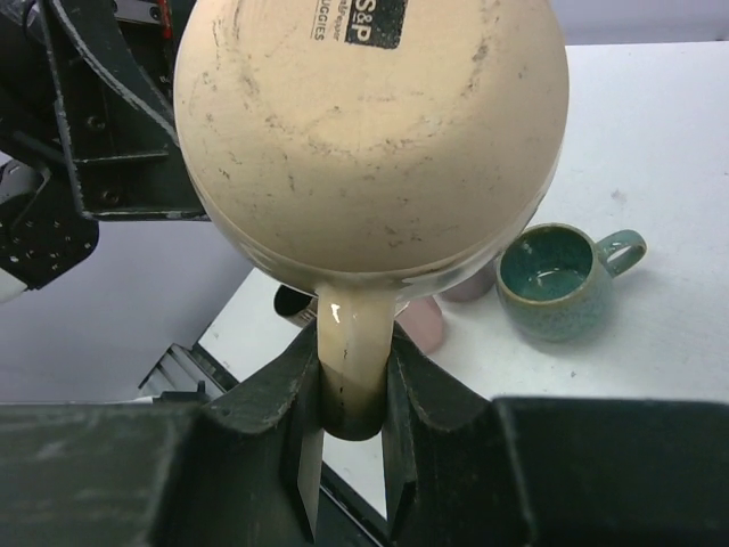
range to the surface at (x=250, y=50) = 8.7 centimetres
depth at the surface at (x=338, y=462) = 50.9 centimetres
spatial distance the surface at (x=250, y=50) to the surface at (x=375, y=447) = 47.7 centimetres
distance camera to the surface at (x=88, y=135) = 18.0 centimetres
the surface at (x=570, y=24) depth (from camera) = 67.9 centimetres
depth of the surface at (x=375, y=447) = 49.9 centimetres
